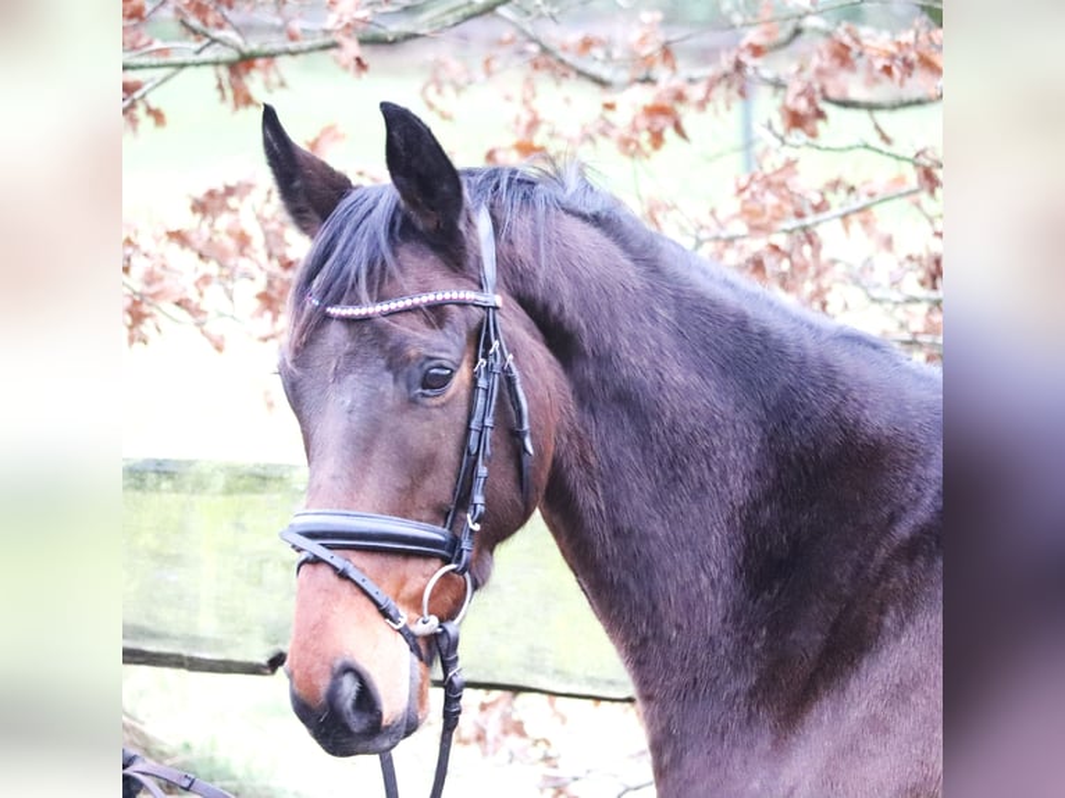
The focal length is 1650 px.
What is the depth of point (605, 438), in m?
1.946
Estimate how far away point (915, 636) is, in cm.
189.1
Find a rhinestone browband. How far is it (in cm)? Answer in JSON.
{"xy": [409, 303], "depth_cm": 181.8}
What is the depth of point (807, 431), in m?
1.952
